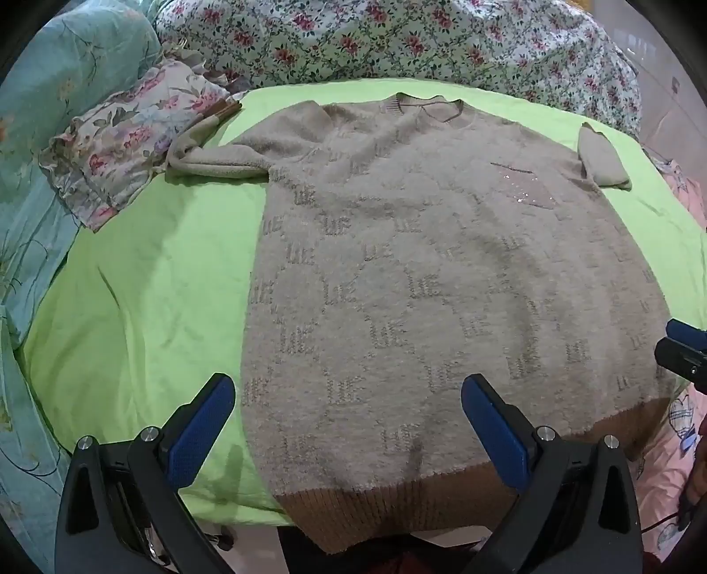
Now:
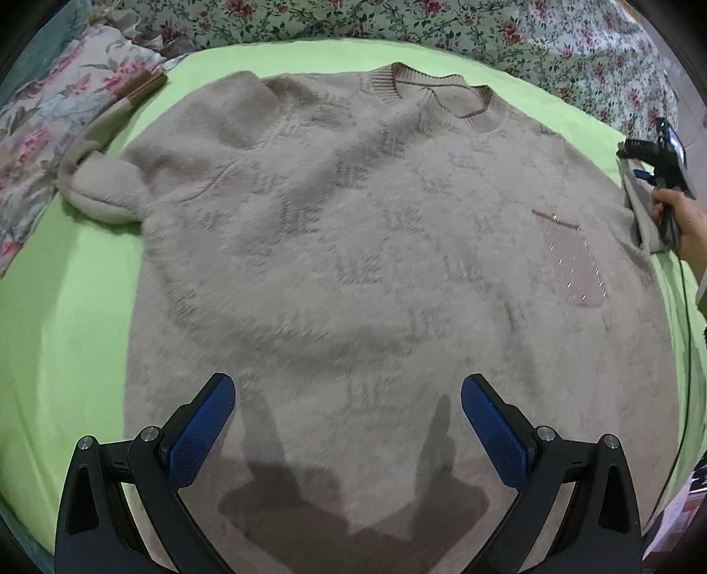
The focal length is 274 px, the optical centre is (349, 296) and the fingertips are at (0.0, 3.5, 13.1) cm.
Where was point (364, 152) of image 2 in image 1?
[388, 140]
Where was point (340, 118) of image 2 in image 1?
[370, 127]
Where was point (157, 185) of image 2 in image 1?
[269, 156]
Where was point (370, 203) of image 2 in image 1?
[395, 162]
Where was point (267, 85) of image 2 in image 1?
[324, 109]
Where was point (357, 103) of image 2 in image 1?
[379, 119]
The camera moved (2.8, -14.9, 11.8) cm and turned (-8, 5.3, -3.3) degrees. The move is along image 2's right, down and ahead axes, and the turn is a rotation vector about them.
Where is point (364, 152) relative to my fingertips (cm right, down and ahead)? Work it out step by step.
Match in image 1: (388, 140)
Lens distortion: too large to triangulate
Estimated depth ~ 18.7 cm
Right of the camera ~ 1.2 cm
Down from the camera ~ -10.9 cm
From the fingertips = (right, down, depth) - fingertips = (1.2, -10.9, 18.7) - (0.0, 3.5, 13.1) = (1.2, -14.4, 5.6) cm
If I closed now, would that point be between the fingertips? no
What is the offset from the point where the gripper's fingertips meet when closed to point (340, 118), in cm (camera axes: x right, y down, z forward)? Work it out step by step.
Match in image 1: (370, 127)
Lens distortion: too large to triangulate
Estimated depth ~ 20.2 cm
Right of the camera ~ -0.8 cm
Down from the camera ~ -15.5 cm
From the fingertips = (right, down, depth) - fingertips = (-0.8, -15.5, 20.2) - (0.0, 3.5, 13.1) = (-0.8, -19.0, 7.1) cm
If I closed now, would that point be between the fingertips? no
